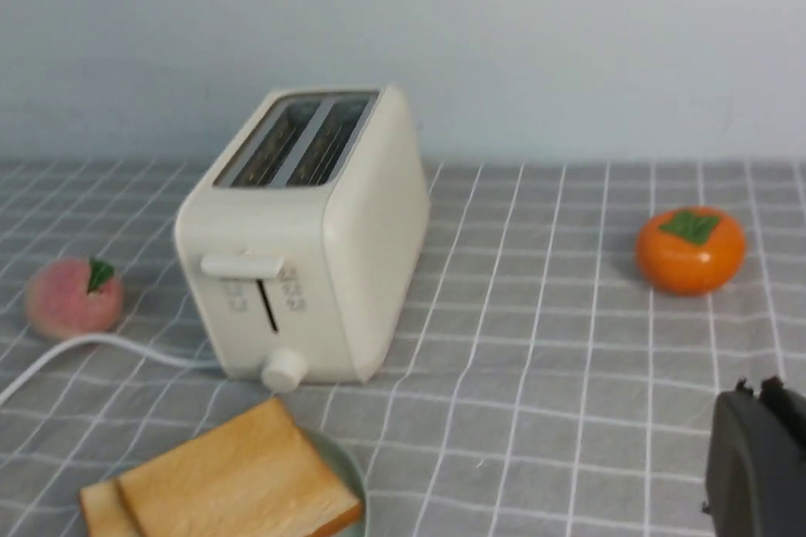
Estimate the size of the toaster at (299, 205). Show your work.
True size ≈ 24.7 cm
Edges: (285, 90), (322, 383)
Size in pixels = √((322 − 285)² + (383 − 90)²) = 295 px
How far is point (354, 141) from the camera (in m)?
0.531
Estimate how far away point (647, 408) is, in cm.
52.9
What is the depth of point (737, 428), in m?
0.097
